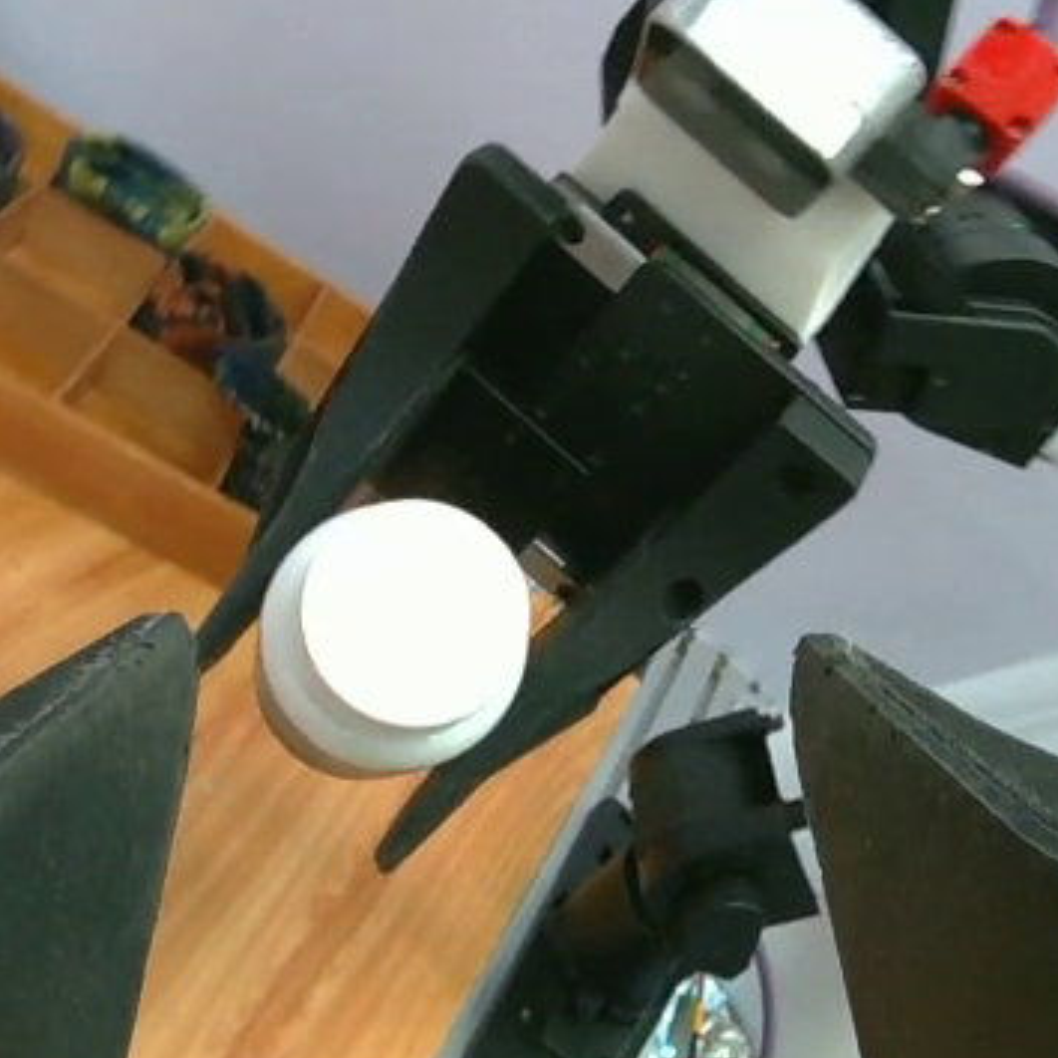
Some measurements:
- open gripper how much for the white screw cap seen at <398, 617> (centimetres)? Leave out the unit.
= 4.5
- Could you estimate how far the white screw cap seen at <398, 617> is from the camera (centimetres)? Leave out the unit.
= 19.3
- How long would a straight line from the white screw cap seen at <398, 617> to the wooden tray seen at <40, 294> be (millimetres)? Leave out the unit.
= 484
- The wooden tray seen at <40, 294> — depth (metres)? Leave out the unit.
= 0.605
